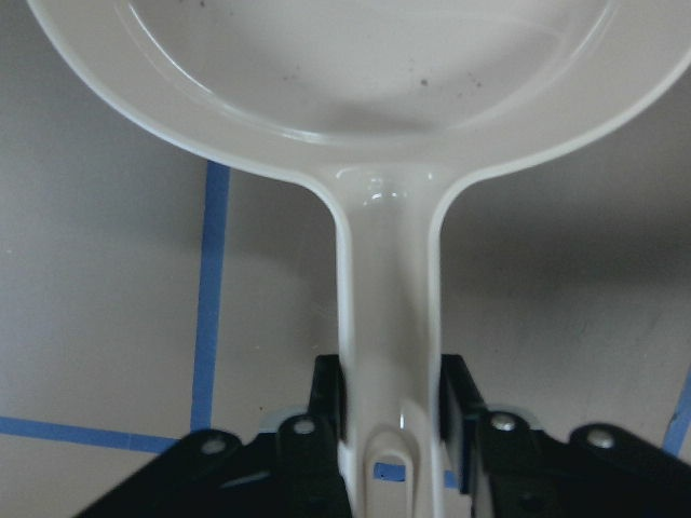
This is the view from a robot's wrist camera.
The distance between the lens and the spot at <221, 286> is 23.0 cm.
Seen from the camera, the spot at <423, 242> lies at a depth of 15.8 cm.
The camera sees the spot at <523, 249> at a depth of 22.7 cm.
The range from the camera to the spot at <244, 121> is 19.2 cm.
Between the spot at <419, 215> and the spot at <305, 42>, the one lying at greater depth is the spot at <305, 42>.
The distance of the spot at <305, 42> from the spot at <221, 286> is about 11.1 cm.
